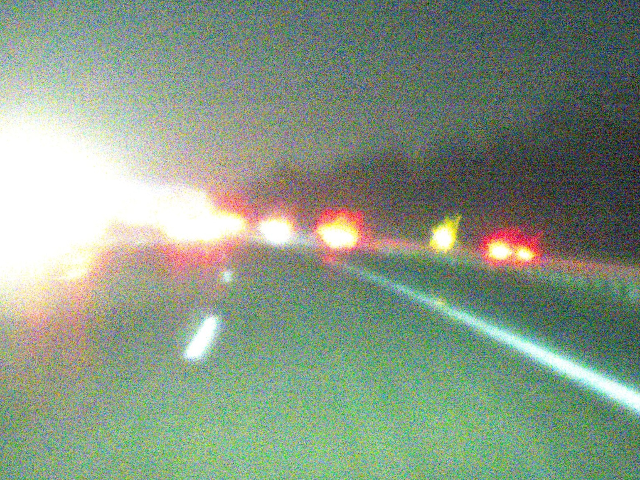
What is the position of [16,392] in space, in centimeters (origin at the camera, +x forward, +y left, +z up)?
(1202, 255, -128)

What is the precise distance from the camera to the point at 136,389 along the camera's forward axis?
1255 cm

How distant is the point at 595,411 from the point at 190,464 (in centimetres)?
386

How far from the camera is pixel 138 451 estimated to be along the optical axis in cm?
929

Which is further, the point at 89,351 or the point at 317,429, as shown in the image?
the point at 89,351

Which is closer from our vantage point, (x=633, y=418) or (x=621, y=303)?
(x=633, y=418)

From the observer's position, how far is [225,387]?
12.4 m

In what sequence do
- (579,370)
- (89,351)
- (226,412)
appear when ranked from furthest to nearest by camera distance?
(89,351)
(579,370)
(226,412)

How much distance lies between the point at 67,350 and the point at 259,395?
4144mm

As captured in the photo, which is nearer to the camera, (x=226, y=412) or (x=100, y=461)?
(x=100, y=461)

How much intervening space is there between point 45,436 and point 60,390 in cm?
272

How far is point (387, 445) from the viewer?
9469 millimetres

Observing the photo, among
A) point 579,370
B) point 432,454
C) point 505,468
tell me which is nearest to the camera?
point 505,468

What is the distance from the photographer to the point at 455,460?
9.01 m

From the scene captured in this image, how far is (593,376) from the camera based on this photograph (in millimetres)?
13589

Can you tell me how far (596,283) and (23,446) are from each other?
2167 cm

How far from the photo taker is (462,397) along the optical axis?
11.8m

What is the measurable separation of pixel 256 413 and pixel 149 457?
2.02 meters

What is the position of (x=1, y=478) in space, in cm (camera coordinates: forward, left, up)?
(826, 185, -137)

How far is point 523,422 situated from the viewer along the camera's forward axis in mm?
10702

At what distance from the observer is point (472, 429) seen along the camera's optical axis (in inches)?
399

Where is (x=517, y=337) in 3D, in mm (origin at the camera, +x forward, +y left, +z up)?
(17919, -2482, -1220)

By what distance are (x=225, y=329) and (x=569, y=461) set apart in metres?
11.0
